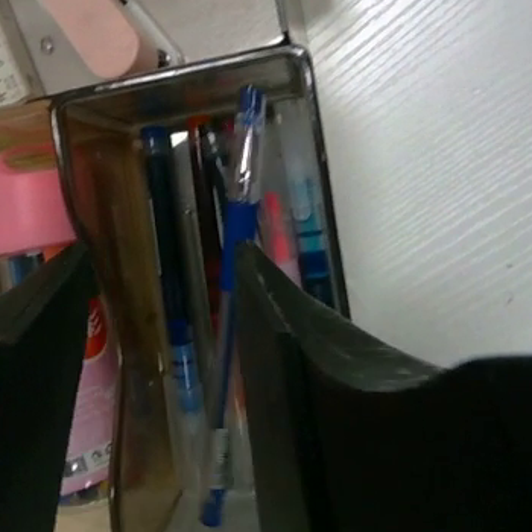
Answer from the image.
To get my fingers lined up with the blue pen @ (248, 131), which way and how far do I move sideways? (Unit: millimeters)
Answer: 28 millimeters right
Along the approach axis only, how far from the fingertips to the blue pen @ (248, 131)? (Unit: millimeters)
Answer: ~61 millimeters
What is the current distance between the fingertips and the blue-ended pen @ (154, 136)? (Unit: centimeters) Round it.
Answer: ~10 centimeters
